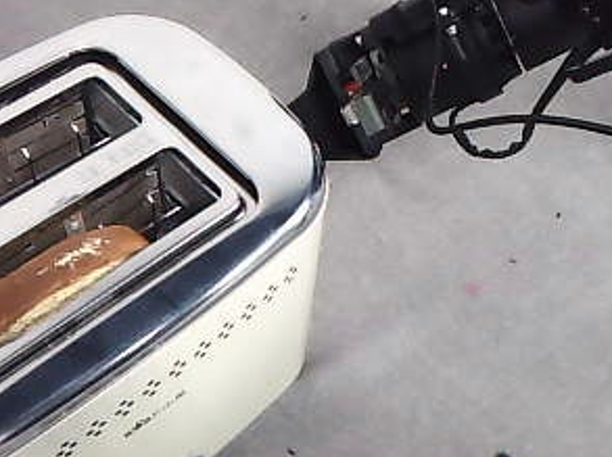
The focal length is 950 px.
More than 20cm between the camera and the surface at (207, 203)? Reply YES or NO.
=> YES
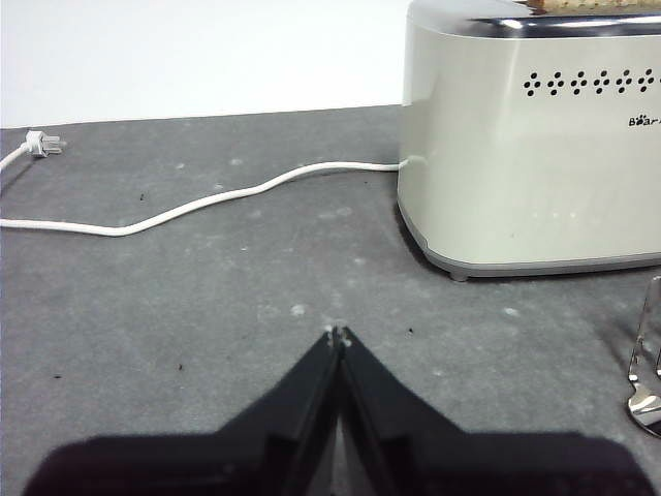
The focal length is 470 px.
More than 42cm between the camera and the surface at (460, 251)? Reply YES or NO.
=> NO
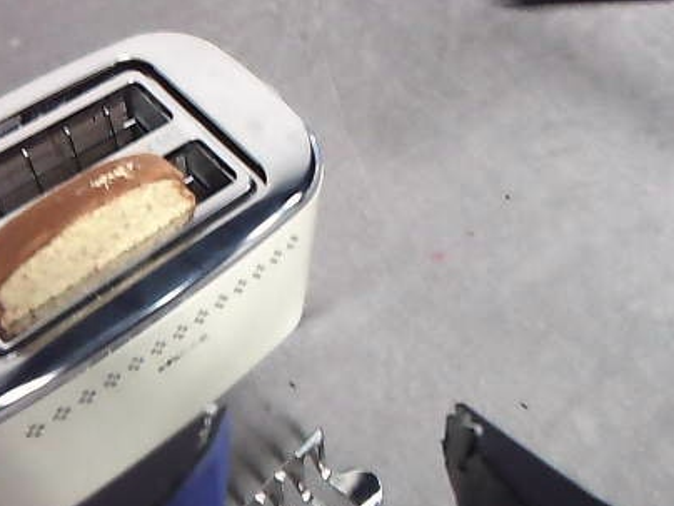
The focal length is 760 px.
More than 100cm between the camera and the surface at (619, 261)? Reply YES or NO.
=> NO
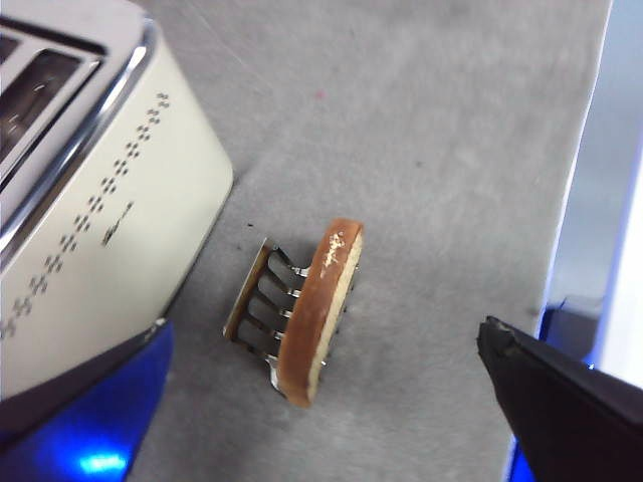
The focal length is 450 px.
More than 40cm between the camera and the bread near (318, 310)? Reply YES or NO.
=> NO
